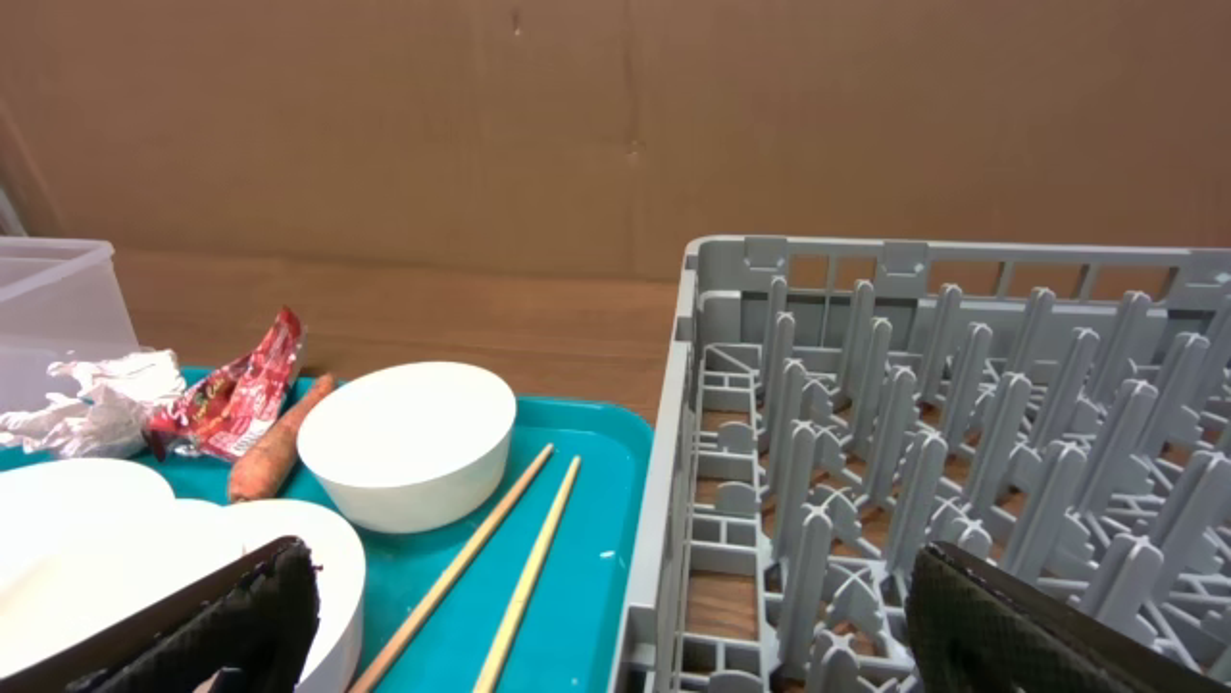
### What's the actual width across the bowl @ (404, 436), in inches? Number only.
4.3

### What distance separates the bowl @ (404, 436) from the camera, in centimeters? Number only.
38.6

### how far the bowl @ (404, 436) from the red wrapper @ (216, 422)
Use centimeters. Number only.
13.7

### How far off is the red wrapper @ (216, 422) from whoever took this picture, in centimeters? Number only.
41.2

